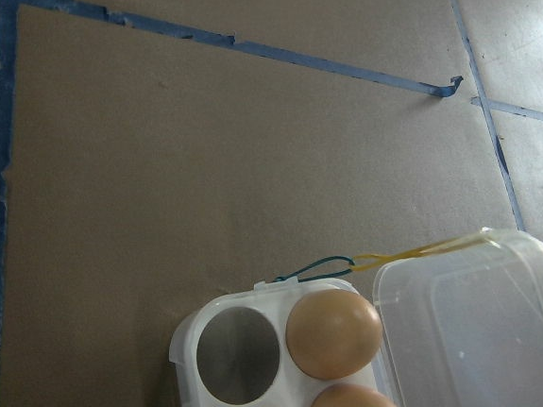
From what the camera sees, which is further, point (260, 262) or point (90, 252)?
point (260, 262)

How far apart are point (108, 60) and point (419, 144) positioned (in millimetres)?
243

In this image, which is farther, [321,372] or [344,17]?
[344,17]

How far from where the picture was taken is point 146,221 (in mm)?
232

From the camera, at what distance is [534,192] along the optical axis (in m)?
0.423

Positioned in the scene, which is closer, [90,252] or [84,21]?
[90,252]

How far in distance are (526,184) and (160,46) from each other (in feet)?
1.169

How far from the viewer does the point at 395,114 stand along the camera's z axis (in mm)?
358

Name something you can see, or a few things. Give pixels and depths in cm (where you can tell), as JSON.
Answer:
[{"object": "empty cup", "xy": [238, 355]}, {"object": "yellow string", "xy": [422, 251]}, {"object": "eggs", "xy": [334, 332], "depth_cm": 20.4}, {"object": "lid", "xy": [469, 334]}]

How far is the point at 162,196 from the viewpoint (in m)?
0.240

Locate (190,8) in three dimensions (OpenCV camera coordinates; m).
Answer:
(-0.053, -0.128, 0.292)

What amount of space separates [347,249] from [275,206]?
0.058 m

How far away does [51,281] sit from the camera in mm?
201

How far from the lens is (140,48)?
0.264 meters

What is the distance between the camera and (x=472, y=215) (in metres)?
0.364

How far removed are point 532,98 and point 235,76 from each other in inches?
14.51

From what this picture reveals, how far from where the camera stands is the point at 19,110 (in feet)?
0.720

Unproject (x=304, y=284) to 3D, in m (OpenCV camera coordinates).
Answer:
(0.017, 0.042, 0.223)
